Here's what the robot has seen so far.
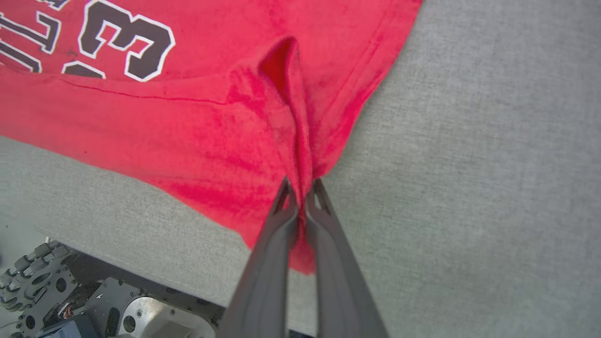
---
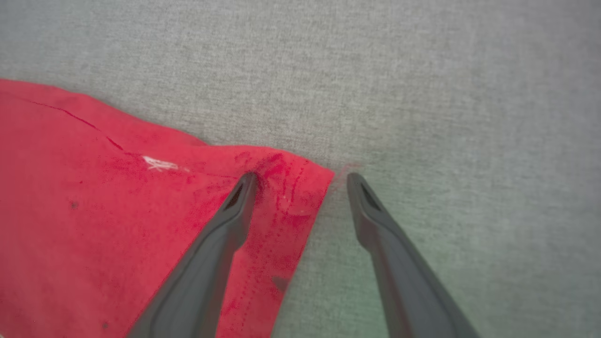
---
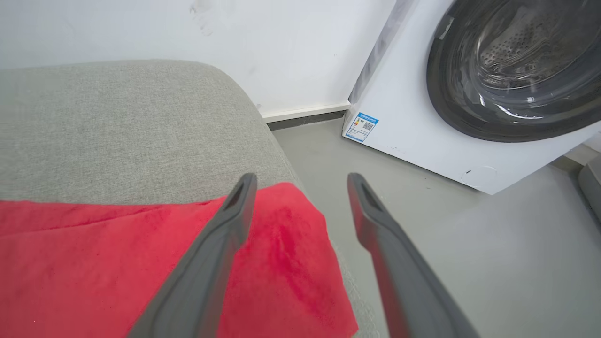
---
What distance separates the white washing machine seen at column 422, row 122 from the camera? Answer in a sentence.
The depth is 28.1 inches.
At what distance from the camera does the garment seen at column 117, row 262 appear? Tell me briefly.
Roughly 5.1 inches from the viewpoint.
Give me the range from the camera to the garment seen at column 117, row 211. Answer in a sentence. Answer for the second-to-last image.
I'd say 4.5 inches.
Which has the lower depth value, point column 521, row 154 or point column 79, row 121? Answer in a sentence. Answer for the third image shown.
Pretty sure it's point column 79, row 121.
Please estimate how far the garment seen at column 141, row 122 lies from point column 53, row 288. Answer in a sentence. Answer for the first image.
That's roughly 18.6 inches.
